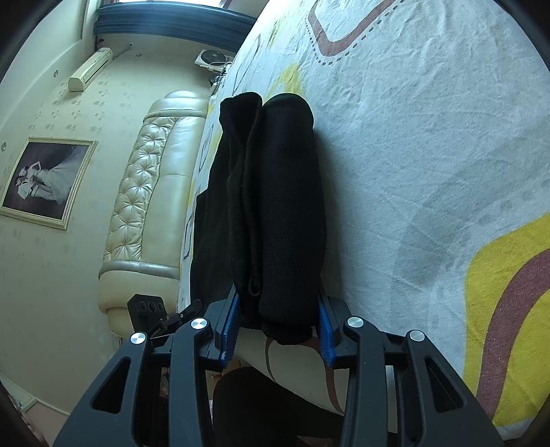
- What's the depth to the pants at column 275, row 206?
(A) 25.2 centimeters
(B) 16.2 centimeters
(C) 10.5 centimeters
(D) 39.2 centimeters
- C
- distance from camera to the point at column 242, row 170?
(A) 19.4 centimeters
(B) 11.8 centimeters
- B
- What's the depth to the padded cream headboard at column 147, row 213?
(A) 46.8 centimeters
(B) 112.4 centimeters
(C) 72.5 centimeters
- B
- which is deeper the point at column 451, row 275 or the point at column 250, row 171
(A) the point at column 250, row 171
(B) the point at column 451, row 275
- A
